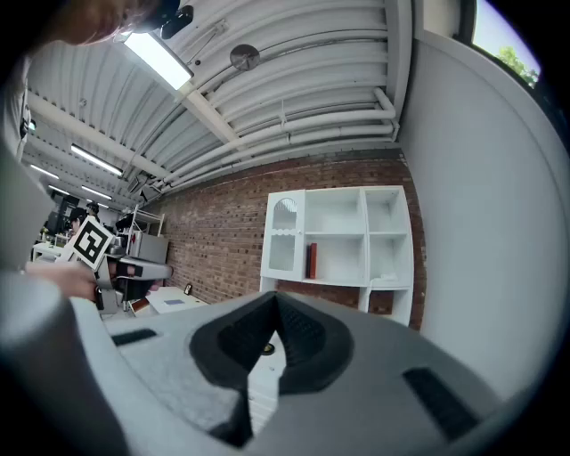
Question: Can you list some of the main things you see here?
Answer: There is a white shelf unit, a brick wall, ceiling pipes, long lights and a dark gripper.

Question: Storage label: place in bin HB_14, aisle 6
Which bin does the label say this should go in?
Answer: It should go in bin HB_14.

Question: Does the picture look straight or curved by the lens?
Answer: Curved, like a fisheye view

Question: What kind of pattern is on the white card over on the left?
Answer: A black and white square marker

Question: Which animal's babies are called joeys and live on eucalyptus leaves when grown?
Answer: The koala

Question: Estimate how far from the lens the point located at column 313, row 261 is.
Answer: 91.7cm

